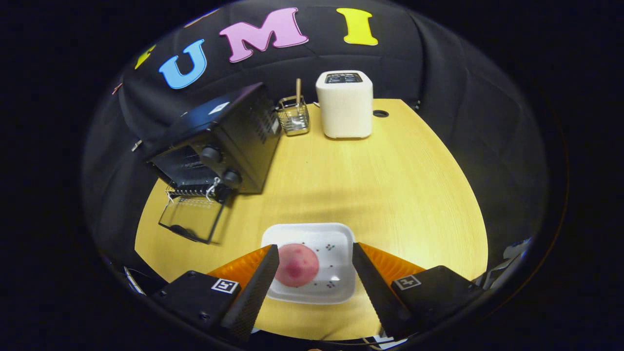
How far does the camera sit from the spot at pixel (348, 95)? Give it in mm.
276 mm
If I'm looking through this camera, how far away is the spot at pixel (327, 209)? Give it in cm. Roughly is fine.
28 cm
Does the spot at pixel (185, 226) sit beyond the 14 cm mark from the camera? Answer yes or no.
Yes
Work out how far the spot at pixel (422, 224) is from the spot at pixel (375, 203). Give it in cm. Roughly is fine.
10 cm
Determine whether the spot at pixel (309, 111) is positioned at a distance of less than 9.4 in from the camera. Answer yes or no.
No
